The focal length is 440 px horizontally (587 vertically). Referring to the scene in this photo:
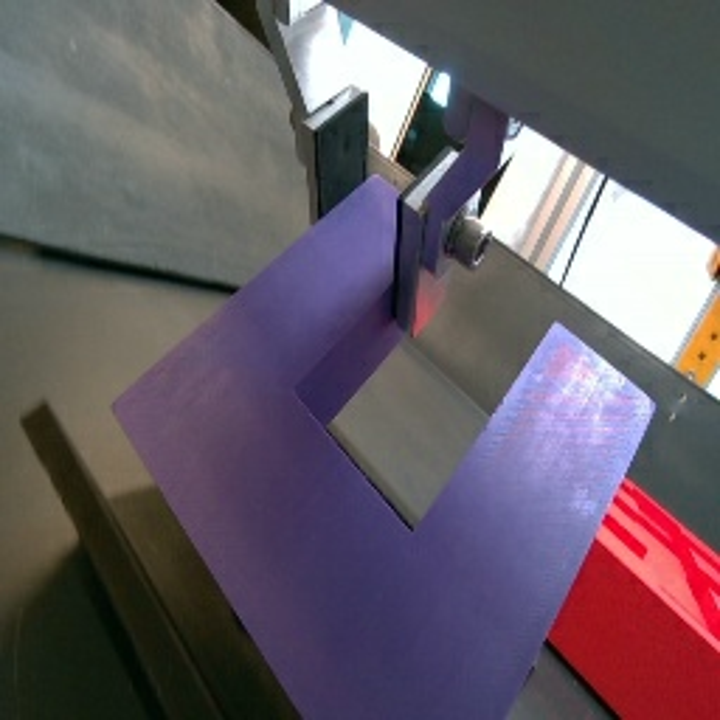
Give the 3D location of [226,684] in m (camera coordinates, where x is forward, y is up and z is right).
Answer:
(0.119, -0.067, -0.034)

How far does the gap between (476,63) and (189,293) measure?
25.7cm

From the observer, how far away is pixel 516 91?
0.098 m

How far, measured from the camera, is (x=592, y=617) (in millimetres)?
223

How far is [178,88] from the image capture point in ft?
1.112

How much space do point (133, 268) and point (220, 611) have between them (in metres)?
0.209

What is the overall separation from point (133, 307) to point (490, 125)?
0.208 m

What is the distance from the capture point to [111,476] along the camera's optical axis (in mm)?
157

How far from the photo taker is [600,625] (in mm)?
221

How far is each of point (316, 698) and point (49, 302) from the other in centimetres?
18.9

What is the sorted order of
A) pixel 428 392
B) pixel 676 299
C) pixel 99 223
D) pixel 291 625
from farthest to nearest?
pixel 676 299 → pixel 428 392 → pixel 99 223 → pixel 291 625

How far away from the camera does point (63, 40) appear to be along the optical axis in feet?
0.865

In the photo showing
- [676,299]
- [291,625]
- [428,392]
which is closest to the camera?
[291,625]

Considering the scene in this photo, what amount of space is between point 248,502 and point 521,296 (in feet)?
1.555

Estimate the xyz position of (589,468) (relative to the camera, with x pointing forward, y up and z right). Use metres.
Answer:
(0.148, -0.028, 0.081)

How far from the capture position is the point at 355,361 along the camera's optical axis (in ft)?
0.625

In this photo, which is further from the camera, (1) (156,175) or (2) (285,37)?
(1) (156,175)

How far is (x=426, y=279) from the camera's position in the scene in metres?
0.185

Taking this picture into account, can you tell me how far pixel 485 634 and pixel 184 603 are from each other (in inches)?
3.46

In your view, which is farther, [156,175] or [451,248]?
[156,175]

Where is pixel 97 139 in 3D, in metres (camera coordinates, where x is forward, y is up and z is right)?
(0.271, 0.103, -0.159)

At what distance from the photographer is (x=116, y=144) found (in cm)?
28.2

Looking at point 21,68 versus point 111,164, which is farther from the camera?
point 111,164
